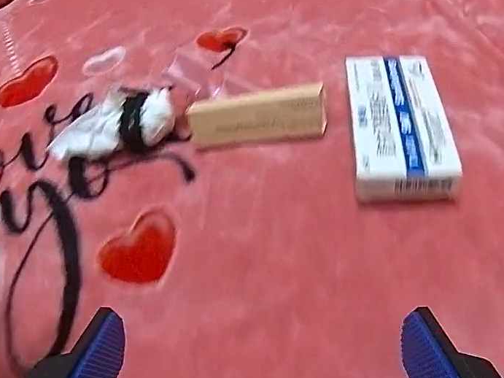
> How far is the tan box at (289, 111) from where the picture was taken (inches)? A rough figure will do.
~11 inches
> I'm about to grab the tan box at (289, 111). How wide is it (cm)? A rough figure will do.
~3 centimeters
